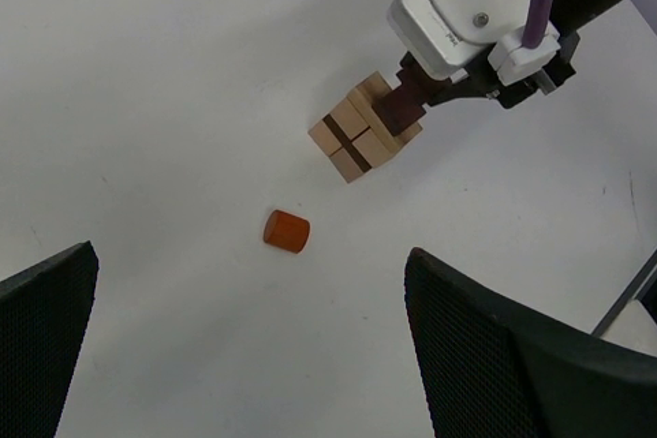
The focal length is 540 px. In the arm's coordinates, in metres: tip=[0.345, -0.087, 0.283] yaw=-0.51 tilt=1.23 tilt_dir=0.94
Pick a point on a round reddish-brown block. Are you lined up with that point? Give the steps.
Round reddish-brown block: at (287, 231)
Going straight down, the gripper lands at: (145, 327)
Error right in the image ~ 0.104 m
Error up in the image ~ 0.079 m
Image right, in the arm's axes = (cos(yaw), sin(yaw)) = (cos(-0.51), sin(-0.51)) = (0.873, -0.488)
Image up, in the arm's axes = (-sin(yaw), cos(yaw)) = (0.488, 0.873)
Move = error right * image right + error up * image up = 0.104 * (0.873, -0.488) + 0.079 * (0.488, 0.873) = (0.129, 0.018) m
New position = tip + move = (0.345, -0.087) + (0.129, 0.018) = (0.474, -0.069) m
Length of the move = sqrt(0.129**2 + 0.018**2) = 0.130 m
Lined up (within 0.02 m)? 0.130 >= 0.02, so no
